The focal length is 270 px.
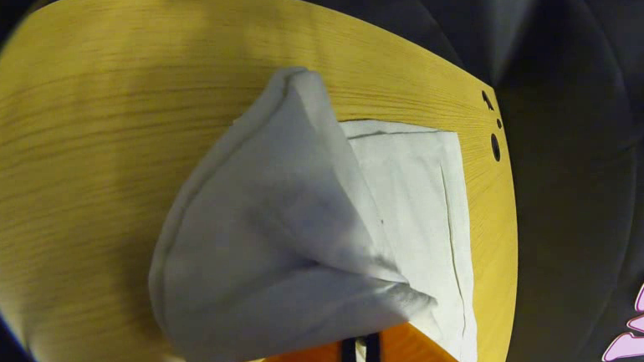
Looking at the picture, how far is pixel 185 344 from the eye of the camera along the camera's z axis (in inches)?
3.27

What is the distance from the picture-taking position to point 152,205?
8.6 cm

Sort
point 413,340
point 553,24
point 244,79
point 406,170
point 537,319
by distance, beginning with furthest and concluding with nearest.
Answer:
point 537,319 > point 553,24 > point 406,170 > point 244,79 > point 413,340

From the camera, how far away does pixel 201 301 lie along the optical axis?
92 millimetres

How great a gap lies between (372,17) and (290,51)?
46.8cm

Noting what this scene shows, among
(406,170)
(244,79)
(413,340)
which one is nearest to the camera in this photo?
(413,340)

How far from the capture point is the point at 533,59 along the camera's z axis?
1.275 feet

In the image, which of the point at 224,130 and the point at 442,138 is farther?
the point at 442,138

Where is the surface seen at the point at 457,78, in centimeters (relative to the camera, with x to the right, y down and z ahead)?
(18.1, -16.5, 30.9)

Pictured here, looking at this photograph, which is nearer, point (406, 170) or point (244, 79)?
point (244, 79)

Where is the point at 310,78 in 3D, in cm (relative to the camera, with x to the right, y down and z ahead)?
(-0.7, -5.7, 12.3)

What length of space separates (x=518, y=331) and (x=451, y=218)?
2.274 ft

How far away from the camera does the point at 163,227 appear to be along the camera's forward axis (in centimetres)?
8.9

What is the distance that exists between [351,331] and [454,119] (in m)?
0.275

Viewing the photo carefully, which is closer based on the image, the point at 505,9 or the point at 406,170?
the point at 406,170

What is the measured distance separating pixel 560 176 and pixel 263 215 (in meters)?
0.593

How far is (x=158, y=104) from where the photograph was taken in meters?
0.088

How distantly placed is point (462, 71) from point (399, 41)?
19.2 cm

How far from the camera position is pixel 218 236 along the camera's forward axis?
0.330 feet

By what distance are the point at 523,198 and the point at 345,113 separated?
57.3 cm

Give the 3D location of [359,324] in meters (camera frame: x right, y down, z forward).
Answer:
(0.014, 0.071, 0.100)

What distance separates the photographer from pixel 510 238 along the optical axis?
439 millimetres

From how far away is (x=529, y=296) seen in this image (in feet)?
1.578
